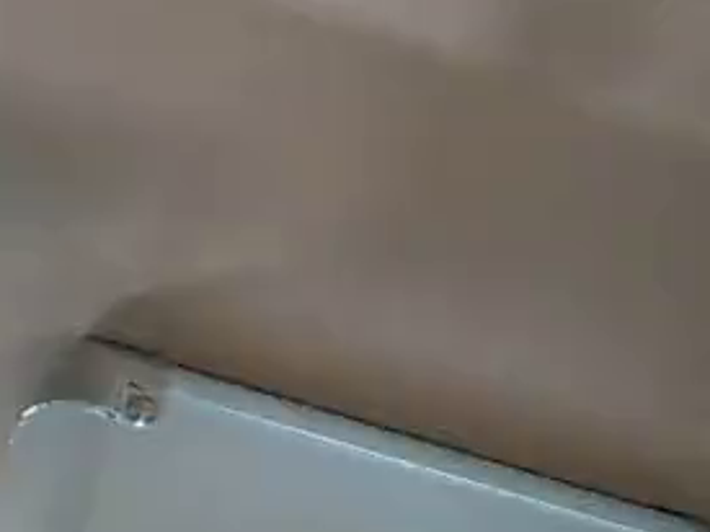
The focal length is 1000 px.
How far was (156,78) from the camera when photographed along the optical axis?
161 millimetres

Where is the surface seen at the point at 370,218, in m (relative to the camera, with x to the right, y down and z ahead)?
(0.002, -0.008, 0.178)

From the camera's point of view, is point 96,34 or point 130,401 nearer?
point 96,34

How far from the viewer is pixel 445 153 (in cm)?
17.0

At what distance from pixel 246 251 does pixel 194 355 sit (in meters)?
0.028

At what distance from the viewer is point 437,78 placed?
0.162 metres

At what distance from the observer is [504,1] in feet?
0.509

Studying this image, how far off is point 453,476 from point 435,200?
0.184 feet

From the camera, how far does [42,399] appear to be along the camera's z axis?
176 mm

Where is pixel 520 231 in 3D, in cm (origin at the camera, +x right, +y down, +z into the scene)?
(2.8, -0.6, 17.9)

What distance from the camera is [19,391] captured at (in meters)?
0.202

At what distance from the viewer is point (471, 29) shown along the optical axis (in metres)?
0.157

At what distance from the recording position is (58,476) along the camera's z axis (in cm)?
16.0

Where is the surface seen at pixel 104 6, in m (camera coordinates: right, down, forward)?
(-0.039, -0.040, 0.154)

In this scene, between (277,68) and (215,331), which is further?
(215,331)

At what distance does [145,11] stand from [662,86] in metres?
0.082

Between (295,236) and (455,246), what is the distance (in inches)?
1.12

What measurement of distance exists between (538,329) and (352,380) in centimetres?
3.7

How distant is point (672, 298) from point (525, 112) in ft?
0.159

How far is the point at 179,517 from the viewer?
16.3 centimetres

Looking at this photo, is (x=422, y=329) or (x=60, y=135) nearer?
(x=60, y=135)
